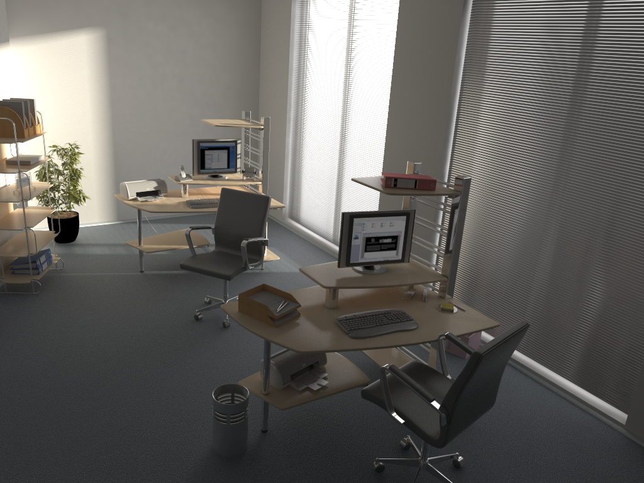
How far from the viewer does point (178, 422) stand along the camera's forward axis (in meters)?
3.50

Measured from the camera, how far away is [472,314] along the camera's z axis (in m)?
3.57

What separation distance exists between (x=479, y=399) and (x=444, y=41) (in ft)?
10.00

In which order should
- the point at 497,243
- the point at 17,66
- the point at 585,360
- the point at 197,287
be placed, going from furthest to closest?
the point at 17,66 > the point at 197,287 > the point at 497,243 > the point at 585,360

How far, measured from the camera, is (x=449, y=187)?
192 inches

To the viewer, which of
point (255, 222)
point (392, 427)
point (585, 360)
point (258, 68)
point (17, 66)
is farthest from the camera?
point (258, 68)

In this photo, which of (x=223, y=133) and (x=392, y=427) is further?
(x=223, y=133)

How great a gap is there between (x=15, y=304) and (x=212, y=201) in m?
1.97

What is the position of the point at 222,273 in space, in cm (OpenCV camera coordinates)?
(-79, 26, 443)

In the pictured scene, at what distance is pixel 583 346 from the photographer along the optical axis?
396 centimetres

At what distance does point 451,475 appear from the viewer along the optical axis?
10.5 feet

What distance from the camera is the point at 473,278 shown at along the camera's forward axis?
4.77 m

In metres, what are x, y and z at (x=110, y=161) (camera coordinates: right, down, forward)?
(-2.59, -0.98, 6.84)

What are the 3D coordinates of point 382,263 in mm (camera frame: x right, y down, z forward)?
(399, 144, 3708)

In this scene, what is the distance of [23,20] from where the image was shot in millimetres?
5917

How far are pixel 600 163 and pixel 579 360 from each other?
4.59 ft

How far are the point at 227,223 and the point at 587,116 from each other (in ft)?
9.61

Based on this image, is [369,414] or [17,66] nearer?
[369,414]

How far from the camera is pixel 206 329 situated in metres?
4.65

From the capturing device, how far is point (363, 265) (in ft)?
12.1

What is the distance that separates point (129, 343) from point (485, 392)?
279 cm

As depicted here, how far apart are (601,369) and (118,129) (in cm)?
574

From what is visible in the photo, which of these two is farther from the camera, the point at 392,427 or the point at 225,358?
the point at 225,358
